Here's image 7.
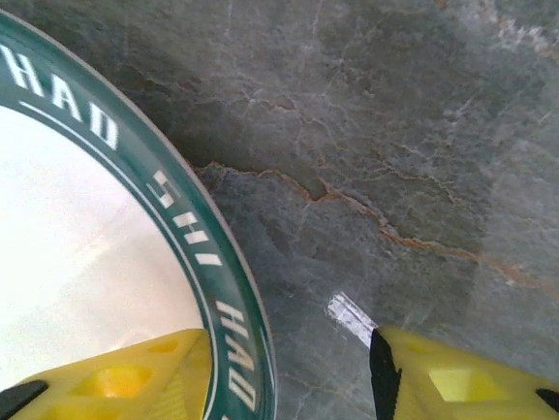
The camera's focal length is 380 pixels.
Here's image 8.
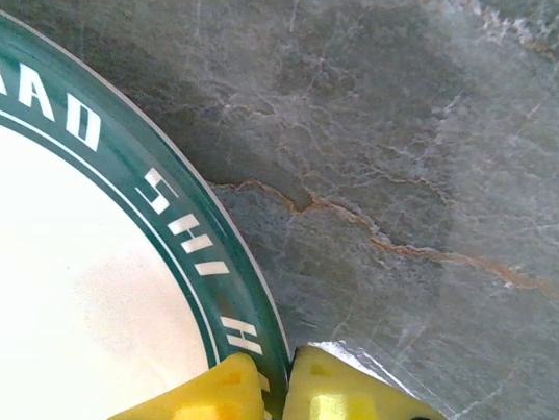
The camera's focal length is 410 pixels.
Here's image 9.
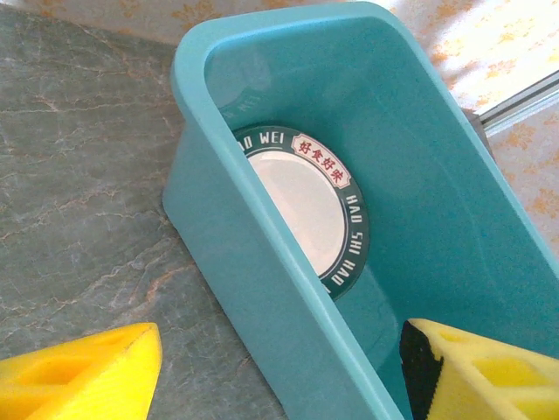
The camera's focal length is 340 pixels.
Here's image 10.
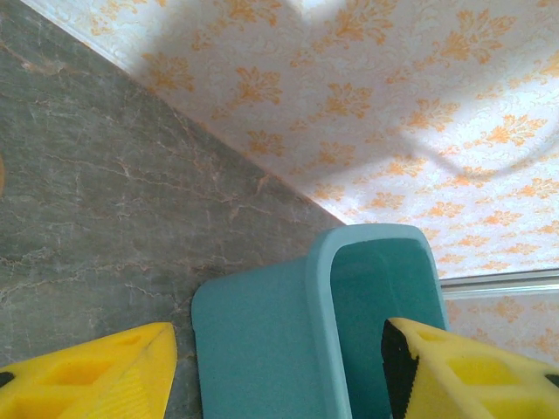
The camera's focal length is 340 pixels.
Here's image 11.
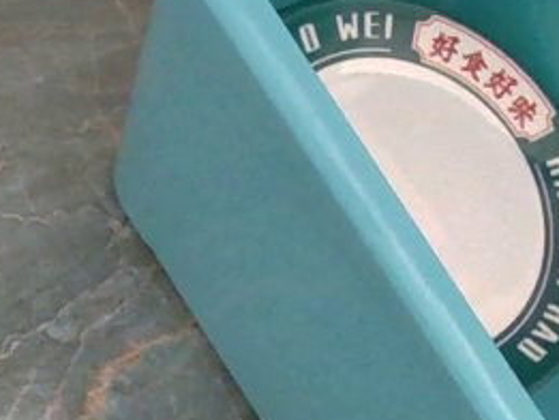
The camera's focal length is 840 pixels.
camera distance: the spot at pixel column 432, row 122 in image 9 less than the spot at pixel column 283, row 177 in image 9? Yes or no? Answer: yes
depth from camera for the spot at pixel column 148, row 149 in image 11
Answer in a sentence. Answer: I'd estimate 30.4 cm.
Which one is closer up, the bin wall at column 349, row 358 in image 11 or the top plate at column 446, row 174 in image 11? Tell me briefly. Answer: The bin wall, by the look of it.
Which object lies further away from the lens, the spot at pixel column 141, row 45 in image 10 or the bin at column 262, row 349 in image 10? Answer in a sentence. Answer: I think the spot at pixel column 141, row 45 in image 10.
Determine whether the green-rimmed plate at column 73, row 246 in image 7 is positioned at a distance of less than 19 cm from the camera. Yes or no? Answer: yes
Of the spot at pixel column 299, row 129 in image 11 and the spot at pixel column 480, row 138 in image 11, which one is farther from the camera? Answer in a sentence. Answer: The spot at pixel column 480, row 138 in image 11 is farther.
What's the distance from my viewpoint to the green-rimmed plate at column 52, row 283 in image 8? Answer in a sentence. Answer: It's 10.6 cm away.
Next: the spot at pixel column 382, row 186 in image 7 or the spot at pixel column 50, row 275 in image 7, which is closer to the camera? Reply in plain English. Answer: Going with the spot at pixel column 382, row 186 in image 7.
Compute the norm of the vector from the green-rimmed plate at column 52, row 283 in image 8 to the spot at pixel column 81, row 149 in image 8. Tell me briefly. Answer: Just about 4.1 cm.
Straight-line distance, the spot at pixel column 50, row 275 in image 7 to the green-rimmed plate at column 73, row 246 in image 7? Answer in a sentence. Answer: I get 1.6 cm.
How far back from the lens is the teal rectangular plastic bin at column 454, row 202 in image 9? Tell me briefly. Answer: 31.3 cm, roughly.
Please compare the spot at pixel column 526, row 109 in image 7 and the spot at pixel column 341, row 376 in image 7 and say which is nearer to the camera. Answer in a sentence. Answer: That would be the spot at pixel column 526, row 109 in image 7.
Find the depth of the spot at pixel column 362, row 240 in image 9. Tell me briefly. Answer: Roughly 35.7 cm from the viewpoint.
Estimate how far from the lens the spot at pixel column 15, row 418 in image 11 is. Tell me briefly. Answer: 31.4 cm.
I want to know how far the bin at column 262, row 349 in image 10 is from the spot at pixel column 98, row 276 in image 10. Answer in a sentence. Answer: My estimate is 15.3 cm.
